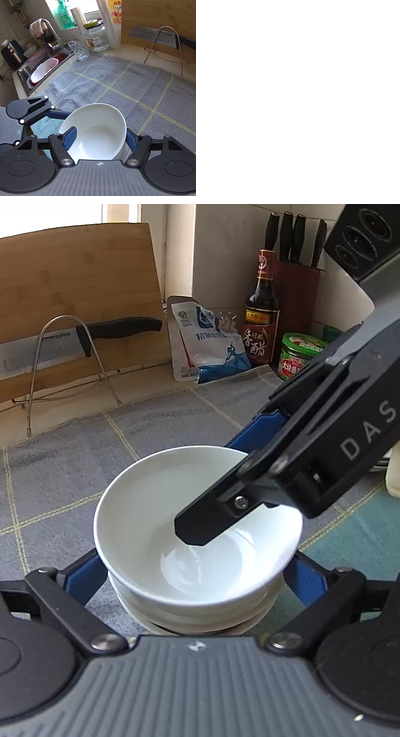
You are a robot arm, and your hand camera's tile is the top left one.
Tell me how far into the scene the bowl at 98,129 sits, measured from the camera. Use centimetres.
16.8 cm
Tell me how far into the scene the jar at 96,37 sits, measured from the camera. Use centimetres.
46.0 cm
Tell me how far into the scene the surface at 185,115 sits, measured from the camera. Use centimetres.
21.3 cm
Tell me how far into the scene the surface at 36,177 sits, measured from the camera. Use centimetres.
3.8 cm
